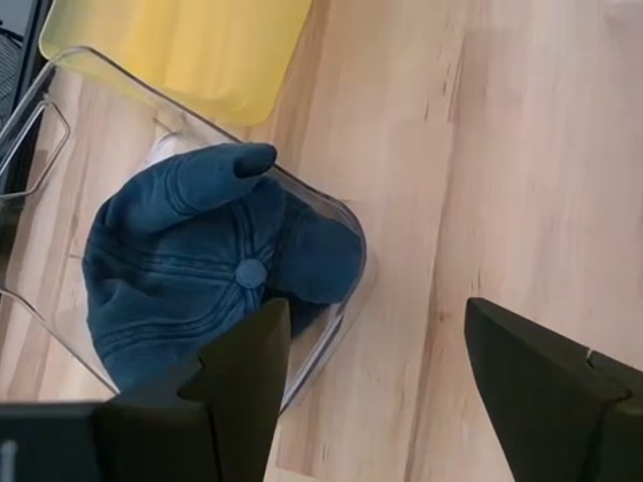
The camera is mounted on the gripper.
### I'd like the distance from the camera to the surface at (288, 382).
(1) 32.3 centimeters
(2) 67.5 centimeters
(1)

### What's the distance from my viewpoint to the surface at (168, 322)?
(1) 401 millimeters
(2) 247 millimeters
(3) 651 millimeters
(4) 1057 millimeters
(2)

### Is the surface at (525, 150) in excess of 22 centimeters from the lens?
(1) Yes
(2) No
(1)

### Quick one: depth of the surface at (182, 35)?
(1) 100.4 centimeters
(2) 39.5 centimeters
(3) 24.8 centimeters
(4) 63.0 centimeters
(2)

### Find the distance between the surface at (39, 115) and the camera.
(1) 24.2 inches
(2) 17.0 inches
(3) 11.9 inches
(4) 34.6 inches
(2)

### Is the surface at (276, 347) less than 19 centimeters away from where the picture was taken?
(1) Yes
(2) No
(1)

